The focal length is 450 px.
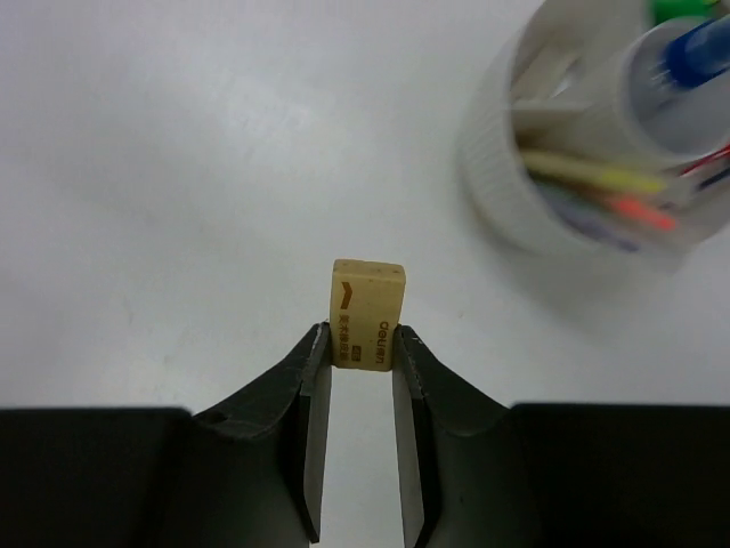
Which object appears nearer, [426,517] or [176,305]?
[426,517]

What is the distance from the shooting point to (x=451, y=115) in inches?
12.11

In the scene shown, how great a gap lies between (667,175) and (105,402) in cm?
34.7

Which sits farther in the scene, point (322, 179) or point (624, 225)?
point (322, 179)

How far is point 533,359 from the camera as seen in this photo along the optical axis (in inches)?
12.38

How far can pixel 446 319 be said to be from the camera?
30.9 centimetres

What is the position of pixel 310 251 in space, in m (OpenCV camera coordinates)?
(-0.033, -0.014, 0.300)

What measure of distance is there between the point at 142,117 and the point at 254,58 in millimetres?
83

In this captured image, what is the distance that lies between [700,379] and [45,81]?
0.496 m

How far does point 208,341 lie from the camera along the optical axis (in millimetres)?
295

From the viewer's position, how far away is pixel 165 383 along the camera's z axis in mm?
293

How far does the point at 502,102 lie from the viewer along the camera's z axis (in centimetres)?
21.8

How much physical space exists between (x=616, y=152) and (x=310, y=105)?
0.612 ft

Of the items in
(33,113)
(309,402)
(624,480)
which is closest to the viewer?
(624,480)

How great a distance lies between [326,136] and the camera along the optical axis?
0.986ft

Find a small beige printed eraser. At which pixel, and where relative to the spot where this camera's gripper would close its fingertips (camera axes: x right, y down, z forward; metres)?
(366, 311), offset (0.002, -0.009, -0.016)

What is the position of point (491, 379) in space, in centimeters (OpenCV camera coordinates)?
(9.0, 7.5, 31.2)

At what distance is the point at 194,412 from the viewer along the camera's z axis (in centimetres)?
29.5
